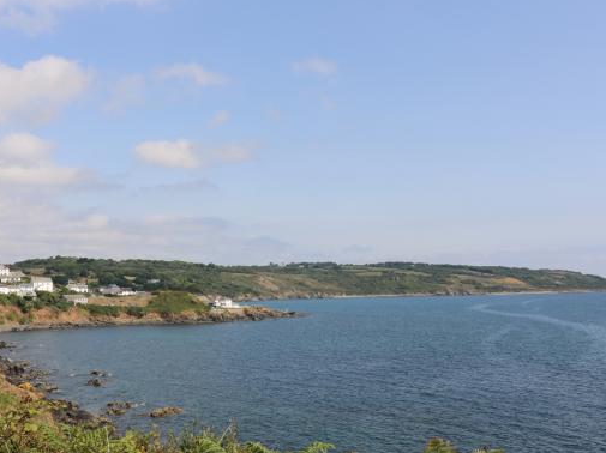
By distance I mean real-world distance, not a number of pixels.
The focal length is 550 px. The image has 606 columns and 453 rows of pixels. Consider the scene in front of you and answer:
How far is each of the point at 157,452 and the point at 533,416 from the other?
44327mm

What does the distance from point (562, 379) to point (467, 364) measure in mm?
13434

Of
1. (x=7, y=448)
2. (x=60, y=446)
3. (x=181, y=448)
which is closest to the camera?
(x=7, y=448)

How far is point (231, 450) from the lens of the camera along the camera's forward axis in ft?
47.7

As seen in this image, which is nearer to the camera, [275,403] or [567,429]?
[567,429]

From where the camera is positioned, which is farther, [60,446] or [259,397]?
[259,397]

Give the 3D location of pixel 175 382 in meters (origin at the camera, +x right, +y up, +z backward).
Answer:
(-15.54, -19.07, -66.91)

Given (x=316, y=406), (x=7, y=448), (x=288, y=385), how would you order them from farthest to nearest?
(x=288, y=385) > (x=316, y=406) > (x=7, y=448)

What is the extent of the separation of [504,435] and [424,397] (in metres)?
13.8

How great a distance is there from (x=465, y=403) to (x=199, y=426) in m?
25.4

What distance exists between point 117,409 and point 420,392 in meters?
30.7

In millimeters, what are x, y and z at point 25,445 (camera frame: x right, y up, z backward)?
(-4808, -3797, -9424)

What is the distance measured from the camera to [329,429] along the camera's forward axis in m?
44.1

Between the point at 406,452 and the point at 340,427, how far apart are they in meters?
7.28

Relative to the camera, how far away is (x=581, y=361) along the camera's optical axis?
7926 centimetres

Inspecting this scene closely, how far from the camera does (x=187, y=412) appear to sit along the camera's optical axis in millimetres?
51014

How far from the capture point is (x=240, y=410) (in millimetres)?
51430

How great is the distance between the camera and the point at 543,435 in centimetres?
4332

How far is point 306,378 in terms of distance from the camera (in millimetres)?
67970

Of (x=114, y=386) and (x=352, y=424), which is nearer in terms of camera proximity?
(x=352, y=424)

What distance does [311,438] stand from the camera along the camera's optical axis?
41.6 meters

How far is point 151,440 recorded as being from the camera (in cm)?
1438

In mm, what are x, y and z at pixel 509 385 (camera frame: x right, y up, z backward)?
(22704, -17559, -62507)
